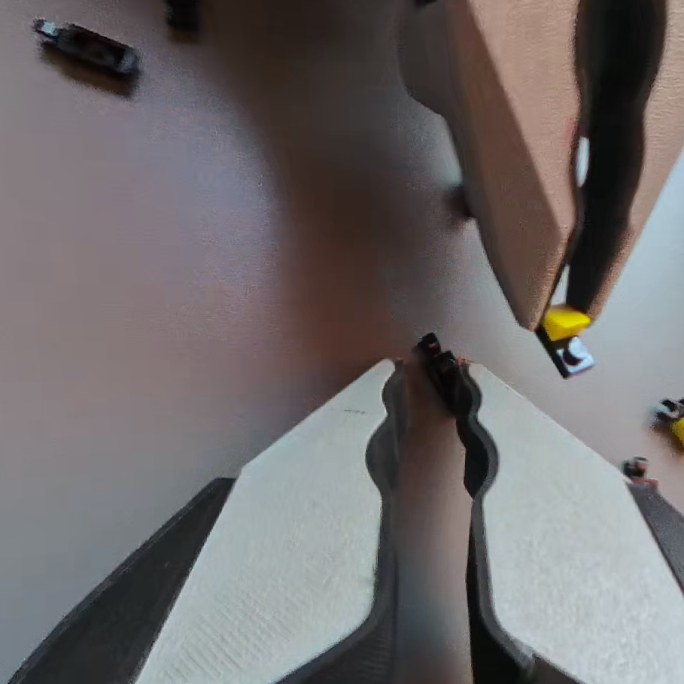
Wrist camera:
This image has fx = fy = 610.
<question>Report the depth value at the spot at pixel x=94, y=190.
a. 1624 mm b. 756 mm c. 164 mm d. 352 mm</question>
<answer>c</answer>
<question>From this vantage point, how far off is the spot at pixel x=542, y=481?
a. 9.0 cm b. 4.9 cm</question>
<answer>a</answer>
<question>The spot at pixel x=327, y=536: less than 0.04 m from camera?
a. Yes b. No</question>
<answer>b</answer>
